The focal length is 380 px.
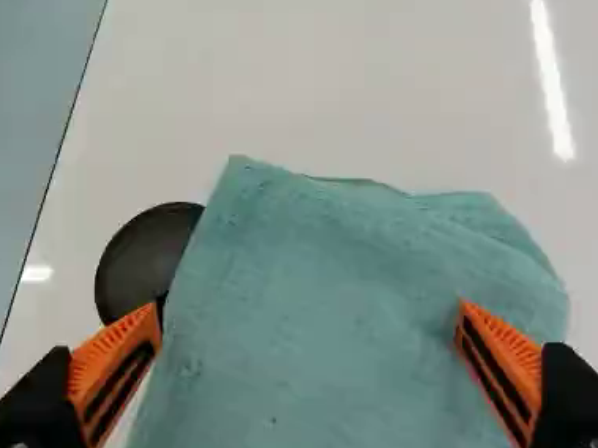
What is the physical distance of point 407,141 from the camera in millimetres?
231

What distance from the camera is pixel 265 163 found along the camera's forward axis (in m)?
0.225

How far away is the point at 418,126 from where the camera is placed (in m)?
0.234

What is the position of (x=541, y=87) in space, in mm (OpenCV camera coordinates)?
(153, -86, 235)

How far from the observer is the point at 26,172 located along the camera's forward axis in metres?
1.243

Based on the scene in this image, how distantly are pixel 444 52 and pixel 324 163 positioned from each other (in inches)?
4.57

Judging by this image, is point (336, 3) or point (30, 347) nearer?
point (30, 347)

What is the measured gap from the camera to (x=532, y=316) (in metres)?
0.170

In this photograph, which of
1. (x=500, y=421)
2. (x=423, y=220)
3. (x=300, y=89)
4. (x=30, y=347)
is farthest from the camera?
(x=300, y=89)

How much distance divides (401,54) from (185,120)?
0.506 feet

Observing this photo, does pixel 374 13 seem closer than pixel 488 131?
No

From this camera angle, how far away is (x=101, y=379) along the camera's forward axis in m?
0.129

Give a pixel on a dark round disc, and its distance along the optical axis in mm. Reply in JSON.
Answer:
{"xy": [145, 261], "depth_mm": 218}

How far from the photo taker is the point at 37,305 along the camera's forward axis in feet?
0.715

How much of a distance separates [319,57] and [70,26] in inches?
65.92

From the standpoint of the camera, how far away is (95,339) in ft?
0.481

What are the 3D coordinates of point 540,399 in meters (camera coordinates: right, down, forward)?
(0.074, 0.054, 0.112)

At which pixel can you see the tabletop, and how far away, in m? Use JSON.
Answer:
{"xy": [370, 24], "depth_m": 0.272}

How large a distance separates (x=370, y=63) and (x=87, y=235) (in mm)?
215
